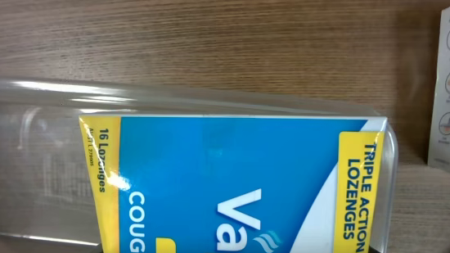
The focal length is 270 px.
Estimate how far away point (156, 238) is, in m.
0.071
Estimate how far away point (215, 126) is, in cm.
7.2
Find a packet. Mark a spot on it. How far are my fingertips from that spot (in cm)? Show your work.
Where the fingertips would meet: at (239, 243), depth ≈ 9.5 cm
Packet: at (236, 195), depth ≈ 7.1 cm
Forward = object depth - fingertip depth = 7.1 - 9.5 = -2.4 cm
Right of the fingertips ≈ -0.1 cm
Down from the fingertips ≈ -2.2 cm
Straight-line distance = √(forward² + right² + down²) = √((-2.4)² + (-0.1)² + (-2.2)²) = 3.3 cm
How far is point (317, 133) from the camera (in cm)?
6.9
